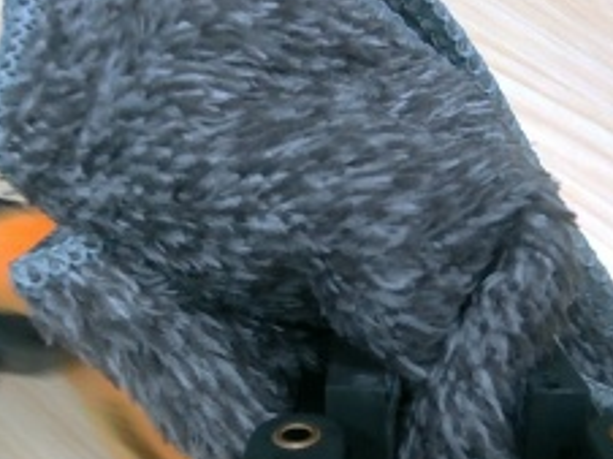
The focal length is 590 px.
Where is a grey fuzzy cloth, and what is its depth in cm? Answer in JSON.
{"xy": [269, 194], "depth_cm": 7.8}
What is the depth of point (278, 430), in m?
0.073
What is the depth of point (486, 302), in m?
0.081
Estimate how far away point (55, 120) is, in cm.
8.3
